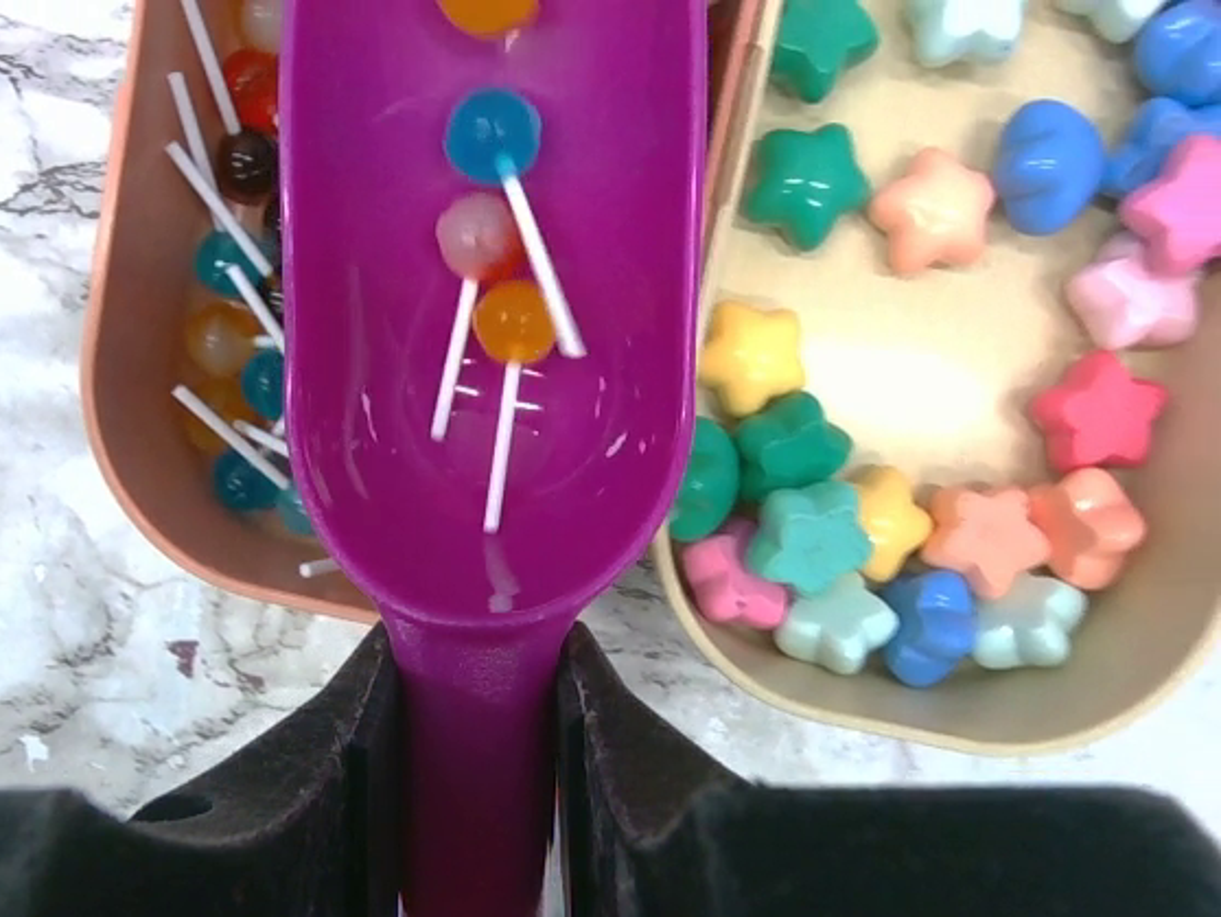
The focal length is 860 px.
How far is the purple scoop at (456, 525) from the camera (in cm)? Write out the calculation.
Physical size ~ 4.8 cm
Edges: (316, 525), (657, 525)
Size in pixels = 657 - 316 = 341 px
Depth = focal length * physical size / size in pixels = 860 * 4.8 / 341 = 12.1 cm
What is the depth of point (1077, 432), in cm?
16.6
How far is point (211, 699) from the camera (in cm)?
20.3
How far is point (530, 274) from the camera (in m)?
0.138
